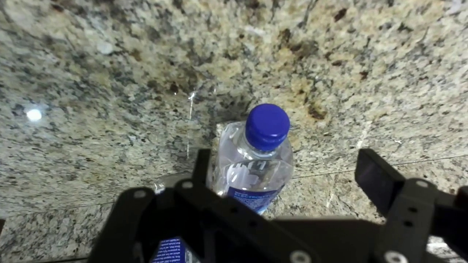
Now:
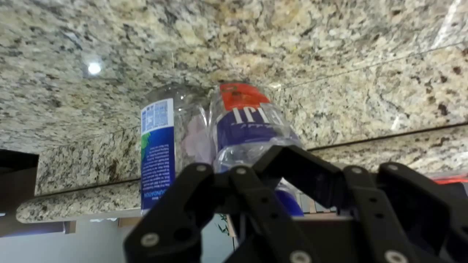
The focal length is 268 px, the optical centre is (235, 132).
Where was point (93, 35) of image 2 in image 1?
[148, 139]
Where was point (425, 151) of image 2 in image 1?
hidden
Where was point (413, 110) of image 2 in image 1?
[360, 211]
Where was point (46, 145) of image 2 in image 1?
[22, 211]
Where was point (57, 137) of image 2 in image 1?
[41, 204]
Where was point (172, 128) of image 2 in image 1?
hidden
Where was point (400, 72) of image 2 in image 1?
[351, 181]
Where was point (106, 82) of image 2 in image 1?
[131, 167]
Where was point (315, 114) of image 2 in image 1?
[291, 206]
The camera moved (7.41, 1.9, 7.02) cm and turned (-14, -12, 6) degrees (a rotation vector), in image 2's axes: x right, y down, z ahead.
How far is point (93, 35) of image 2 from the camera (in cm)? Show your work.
Same point in image 1: (148, 139)
Lens distortion: small
With the camera's turn undone = (148, 139) rotated by (14, 12, -6) degrees = (204, 80)
Disparity in x = 204 - 93 = 111 px
Pixels from centre = 204 - 235 = -31 px
Depth = (focal length × move right - pixels from centre × move ahead) / disparity = (268 × 7.41 - (-31) × 7.02) / 111 = (1985.88 - (-217.62)) / 111 = 2203.5 / 111 = 19.9 cm
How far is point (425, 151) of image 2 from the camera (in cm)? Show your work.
Same point in image 1: hidden, so can't triangulate
Depth by eye ≈ 23.4 cm
